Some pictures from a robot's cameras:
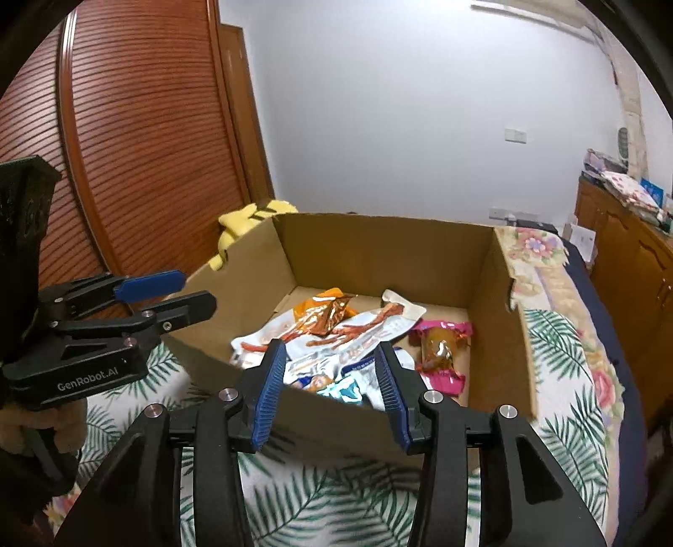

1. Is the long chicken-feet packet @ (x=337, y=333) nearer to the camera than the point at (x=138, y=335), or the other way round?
The point at (x=138, y=335)
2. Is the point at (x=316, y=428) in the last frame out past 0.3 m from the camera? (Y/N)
N
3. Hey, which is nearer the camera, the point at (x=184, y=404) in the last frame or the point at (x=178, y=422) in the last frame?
The point at (x=178, y=422) in the last frame
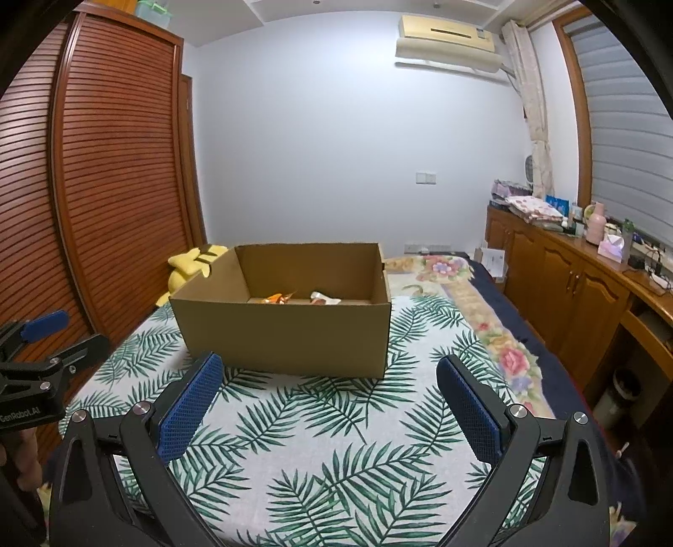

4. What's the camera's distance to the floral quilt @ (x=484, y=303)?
Roughly 0.960 m
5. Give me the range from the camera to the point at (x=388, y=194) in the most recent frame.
Roughly 1.975 m
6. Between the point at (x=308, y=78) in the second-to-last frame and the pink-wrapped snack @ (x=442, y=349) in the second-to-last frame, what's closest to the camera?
The pink-wrapped snack @ (x=442, y=349) in the second-to-last frame
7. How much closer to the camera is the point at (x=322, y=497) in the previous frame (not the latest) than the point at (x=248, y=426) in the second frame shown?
0.108 m
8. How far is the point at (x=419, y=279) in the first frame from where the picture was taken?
Roughly 0.328 m
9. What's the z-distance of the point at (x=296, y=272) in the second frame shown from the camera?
Roughly 0.534 m
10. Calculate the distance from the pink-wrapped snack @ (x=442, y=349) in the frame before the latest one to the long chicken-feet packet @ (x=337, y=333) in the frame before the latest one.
Roughly 0.122 m
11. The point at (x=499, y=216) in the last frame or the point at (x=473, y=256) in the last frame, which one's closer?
The point at (x=499, y=216) in the last frame
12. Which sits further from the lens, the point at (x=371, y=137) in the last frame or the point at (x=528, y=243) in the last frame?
The point at (x=371, y=137) in the last frame
